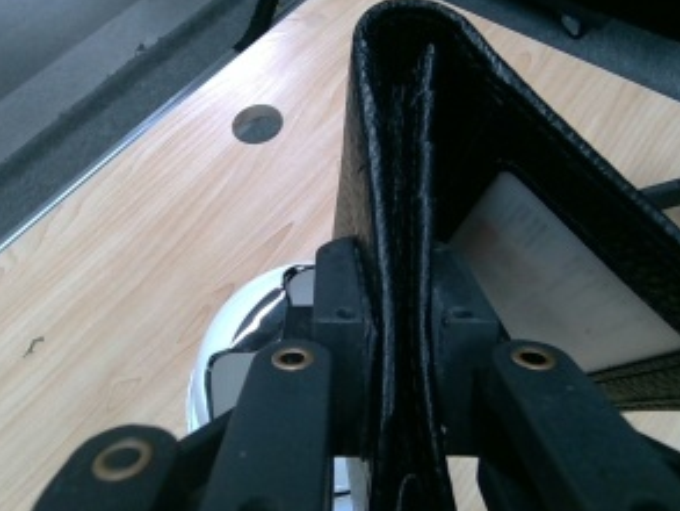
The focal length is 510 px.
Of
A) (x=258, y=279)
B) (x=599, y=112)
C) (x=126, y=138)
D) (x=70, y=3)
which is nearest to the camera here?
(x=258, y=279)

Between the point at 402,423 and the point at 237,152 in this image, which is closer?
the point at 402,423

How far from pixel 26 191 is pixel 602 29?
1.541 metres

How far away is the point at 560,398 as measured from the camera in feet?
0.210

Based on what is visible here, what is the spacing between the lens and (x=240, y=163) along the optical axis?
1.510 ft

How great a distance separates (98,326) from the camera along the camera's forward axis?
396 mm

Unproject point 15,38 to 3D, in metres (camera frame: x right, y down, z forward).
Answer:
(-0.974, -0.650, 1.476)

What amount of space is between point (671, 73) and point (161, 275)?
4.491ft

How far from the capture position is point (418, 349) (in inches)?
3.15

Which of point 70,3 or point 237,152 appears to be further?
point 70,3

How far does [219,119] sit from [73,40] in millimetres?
1279

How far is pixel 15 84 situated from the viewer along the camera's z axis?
1386 millimetres

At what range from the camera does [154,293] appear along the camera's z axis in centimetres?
40.5

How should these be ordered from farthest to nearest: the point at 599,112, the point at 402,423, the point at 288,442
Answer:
the point at 599,112 > the point at 402,423 > the point at 288,442

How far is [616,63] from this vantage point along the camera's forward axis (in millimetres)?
1284

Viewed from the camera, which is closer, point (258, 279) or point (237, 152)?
point (258, 279)

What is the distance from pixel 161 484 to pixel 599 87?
1.727ft

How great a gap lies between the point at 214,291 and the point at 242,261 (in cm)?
3.3

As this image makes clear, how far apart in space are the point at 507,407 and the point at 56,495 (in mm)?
55

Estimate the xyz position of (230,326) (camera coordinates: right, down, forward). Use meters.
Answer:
(-0.058, 0.037, 0.266)

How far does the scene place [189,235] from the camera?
16.86 inches

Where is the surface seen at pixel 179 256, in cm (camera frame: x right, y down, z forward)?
(-13.4, 0.1, 41.9)

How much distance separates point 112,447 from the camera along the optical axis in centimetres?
6.1
